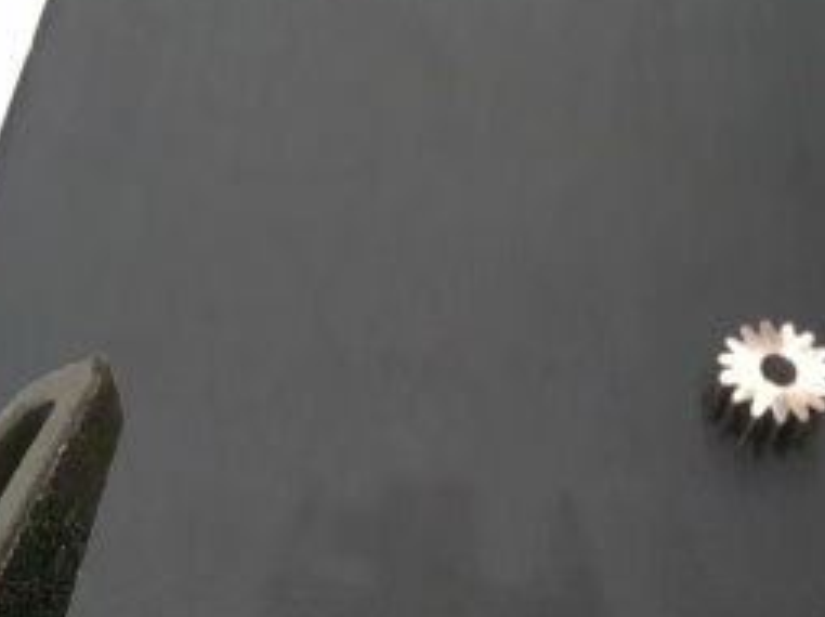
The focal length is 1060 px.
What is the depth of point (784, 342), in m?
0.448
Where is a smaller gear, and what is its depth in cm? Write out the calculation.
Location: (781, 371)
Opposite edges: (764, 441), (789, 323)
Size in pixels = √((789 - 764)² + (441 - 323)²) = 121 px
Actual size ≈ 5.3 cm
Distance from the camera = focal length × actual size / size in pixels = 1060 × 5.3 / 121 = 46.4 cm
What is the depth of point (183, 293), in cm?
49.5
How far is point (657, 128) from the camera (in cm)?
55.5
